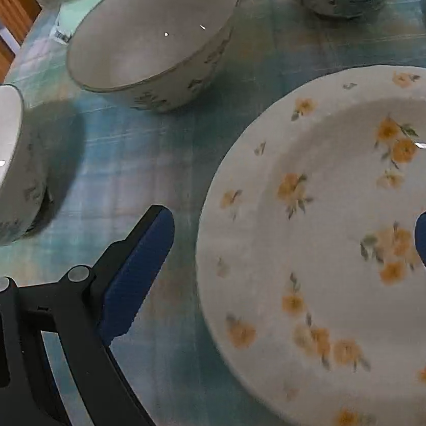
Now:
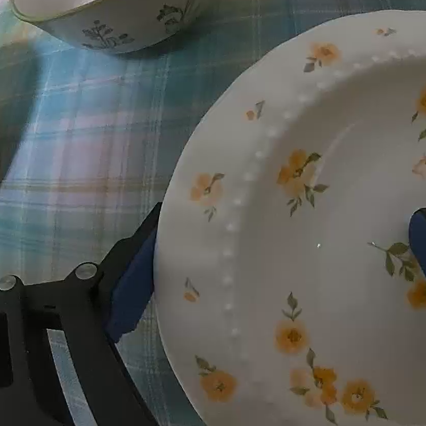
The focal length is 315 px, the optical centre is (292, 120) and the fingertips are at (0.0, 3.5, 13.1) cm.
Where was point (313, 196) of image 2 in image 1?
[304, 205]
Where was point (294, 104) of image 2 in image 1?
[286, 143]
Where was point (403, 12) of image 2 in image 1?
[362, 69]
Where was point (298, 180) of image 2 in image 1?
[292, 194]
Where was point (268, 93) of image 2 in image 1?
[268, 137]
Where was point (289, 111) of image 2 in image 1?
[283, 148]
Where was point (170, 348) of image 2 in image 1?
[207, 308]
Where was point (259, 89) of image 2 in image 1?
[262, 134]
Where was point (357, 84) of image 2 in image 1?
[330, 125]
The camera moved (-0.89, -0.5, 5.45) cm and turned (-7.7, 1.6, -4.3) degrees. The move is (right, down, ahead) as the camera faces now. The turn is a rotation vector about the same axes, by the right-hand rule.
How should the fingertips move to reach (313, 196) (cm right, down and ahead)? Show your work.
Match in image 1: (304, 205)
Lens distortion: small
Corrected for the turn = (304, 205) rotated by (7.7, -1.6, 4.3) degrees = (290, 161)
Disparity in y = 161 - 196 = -35 px
Pixels from centre = 161 - 120 = 41 px
Depth = (focal length · move down - pixels from centre · move ahead) / disparity = (315 · (-0.5) - 41 · 5.45) / (-35) = (-157.5 - 223.45) / (-35) = -380.95 / (-35) = 10.9 cm
Right of the camera = (x - centre x) · depth / focal length = (313 - 292) · 10.9 / 315 = 0.7 cm
Down from the camera = (y - centre y) · depth / focal length = (196 - 120) · 10.9 / 315 = 2.6 cm
From the fingertips = (right, down, depth) - fingertips = (0.7, 2.6, 10.9) - (0.0, 3.5, 13.1) = (0.7, -0.9, -2.2) cm
Between the fingers? maybe
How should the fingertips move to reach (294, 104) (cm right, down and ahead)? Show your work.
Match in image 1: (286, 143)
Lens distortion: small
Corrected for the turn = (286, 143) rotated by (7.7, -1.6, 4.3) degrees = (277, 100)
Disparity in x = 277 - 294 = -17 px
Pixels from centre = 277 - 292 = -15 px
Depth = (focal length · move right - pixels from centre · move ahead) / disparity = (315 · (-0.89) - (-15) · 5.45) / (-17) = (-280.35 - (-81.75)) / (-17) = -198.6 / (-17) = 11.7 cm
Right of the camera = (x - centre x) · depth / focal length = (294 - 292) · 11.7 / 315 = 0.1 cm
Down from the camera = (y - centre y) · depth / focal length = (104 - 120) · 11.7 / 315 = -0.6 cm
From the fingertips = (right, down, depth) - fingertips = (0.1, -0.6, 11.7) - (0.0, 3.5, 13.1) = (0.1, -4.1, -1.4) cm
Between the fingers? no
